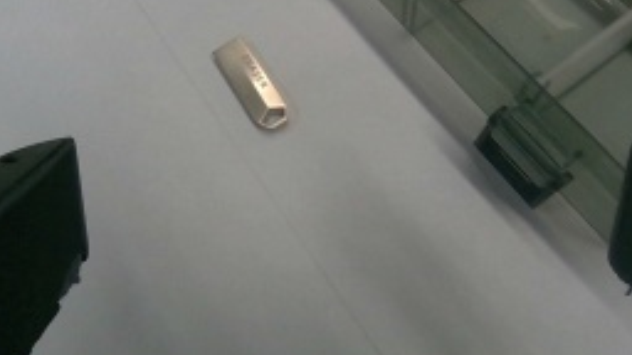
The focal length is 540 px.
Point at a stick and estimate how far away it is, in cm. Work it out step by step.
Position in the image: (253, 85)
Edge pixels: (235, 96), (268, 75)
Size in pixels = √((268 - 235)² + (96 - 75)²) = 39 px
Physical size ≈ 1.4 cm
Depth = focal length × physical size / size in pixels = 540 × 1.4 / 39 = 19.4 cm
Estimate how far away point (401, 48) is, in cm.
18.8
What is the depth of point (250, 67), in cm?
18.9
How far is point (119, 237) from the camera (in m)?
0.179
